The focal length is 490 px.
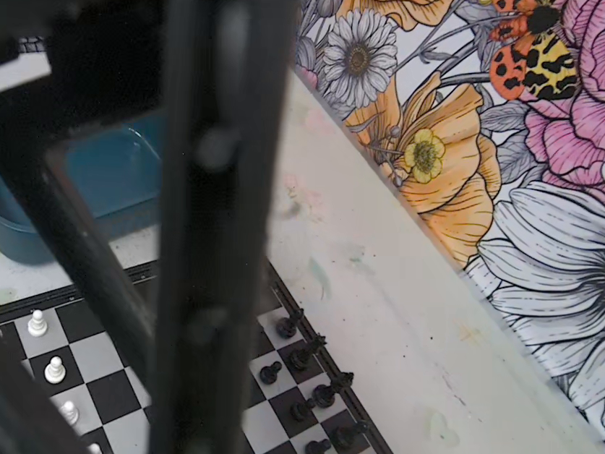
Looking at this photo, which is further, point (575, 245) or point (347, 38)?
point (347, 38)

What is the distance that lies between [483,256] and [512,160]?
115 mm

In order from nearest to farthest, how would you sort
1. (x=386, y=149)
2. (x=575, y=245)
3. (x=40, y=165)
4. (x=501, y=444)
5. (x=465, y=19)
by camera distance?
(x=40, y=165), (x=501, y=444), (x=575, y=245), (x=465, y=19), (x=386, y=149)

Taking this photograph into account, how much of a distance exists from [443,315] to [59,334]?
1.462 ft

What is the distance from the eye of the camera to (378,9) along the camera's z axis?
0.77 meters

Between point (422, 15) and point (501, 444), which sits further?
point (422, 15)

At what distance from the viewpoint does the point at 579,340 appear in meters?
0.65

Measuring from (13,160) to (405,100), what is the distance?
701 millimetres

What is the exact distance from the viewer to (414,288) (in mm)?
639

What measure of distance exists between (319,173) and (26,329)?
44.2 cm

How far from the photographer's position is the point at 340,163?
73.0 cm

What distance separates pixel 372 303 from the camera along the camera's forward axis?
592 mm

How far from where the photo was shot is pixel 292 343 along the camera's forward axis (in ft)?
1.56

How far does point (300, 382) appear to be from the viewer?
45.2 centimetres

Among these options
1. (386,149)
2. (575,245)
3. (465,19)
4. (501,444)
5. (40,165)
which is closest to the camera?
(40,165)

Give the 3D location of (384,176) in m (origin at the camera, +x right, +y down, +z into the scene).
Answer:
(0.106, -0.062, 0.790)

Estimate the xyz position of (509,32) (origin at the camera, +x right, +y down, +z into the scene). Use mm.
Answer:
(207, -192, 658)

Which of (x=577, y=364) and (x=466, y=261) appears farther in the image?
(x=466, y=261)

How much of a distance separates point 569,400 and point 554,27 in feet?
1.27

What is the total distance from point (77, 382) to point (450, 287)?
0.48 m

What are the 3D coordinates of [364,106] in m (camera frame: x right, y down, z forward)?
(0.076, -0.160, 0.803)

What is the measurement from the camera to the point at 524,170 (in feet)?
2.19

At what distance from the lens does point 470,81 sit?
694mm
